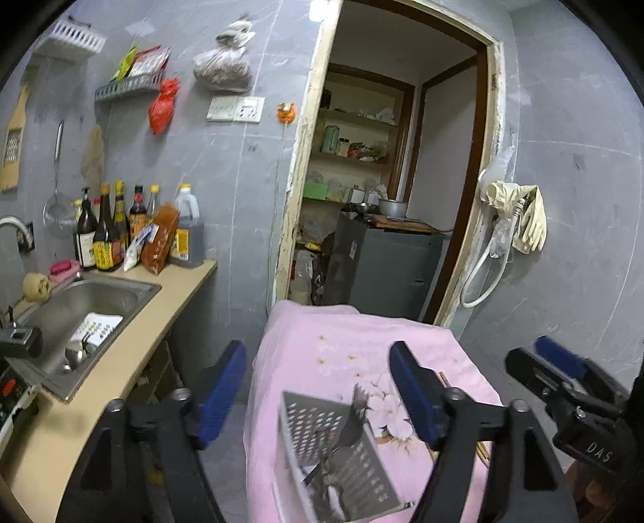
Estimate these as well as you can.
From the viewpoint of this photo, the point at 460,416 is 6.1 cm away.
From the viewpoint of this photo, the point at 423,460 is 26.9 cm away.
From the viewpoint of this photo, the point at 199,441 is 6.0 cm away.
